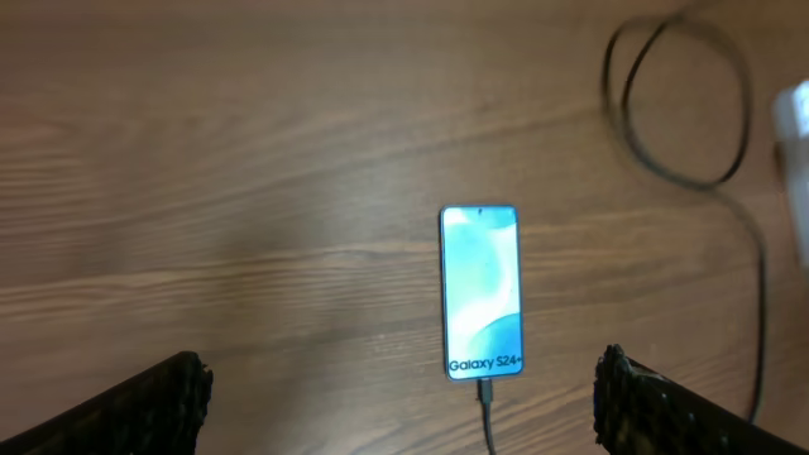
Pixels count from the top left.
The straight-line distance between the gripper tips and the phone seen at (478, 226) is 29cm.
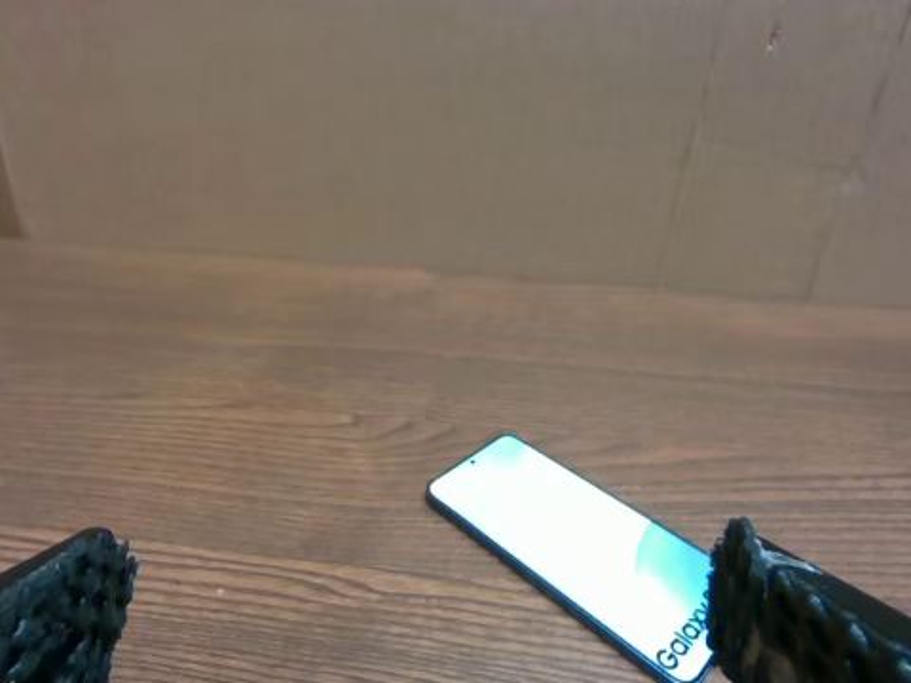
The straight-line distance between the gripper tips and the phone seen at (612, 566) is 24cm.
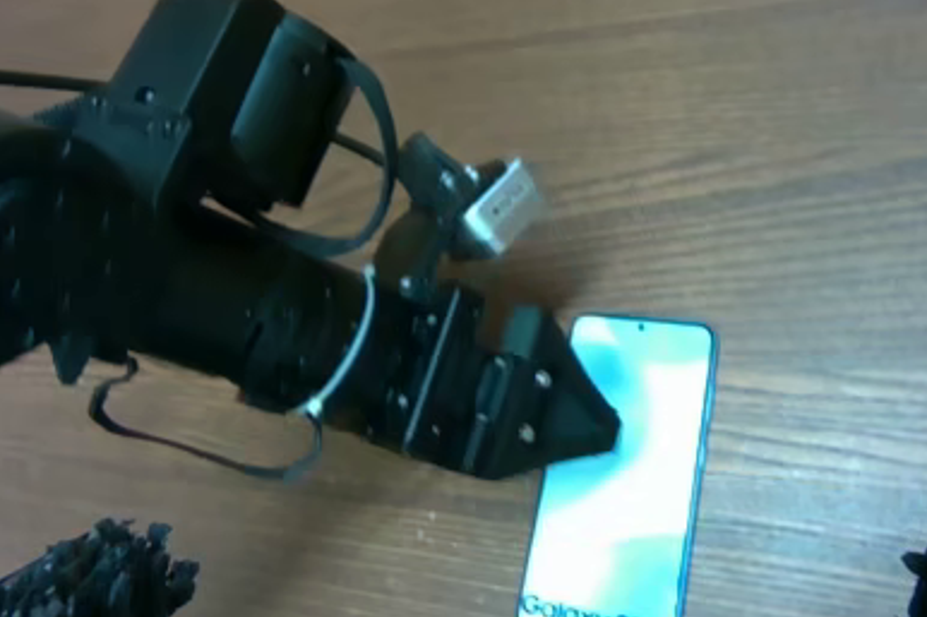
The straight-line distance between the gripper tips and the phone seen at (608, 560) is 28cm.
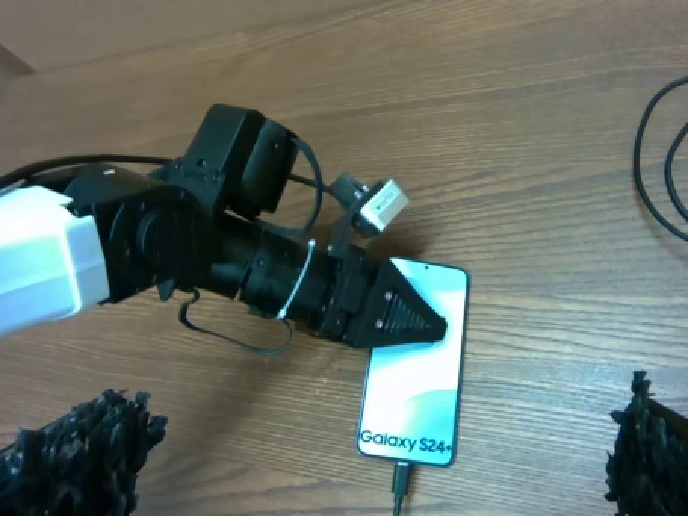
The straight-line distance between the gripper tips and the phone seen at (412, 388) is 31cm.
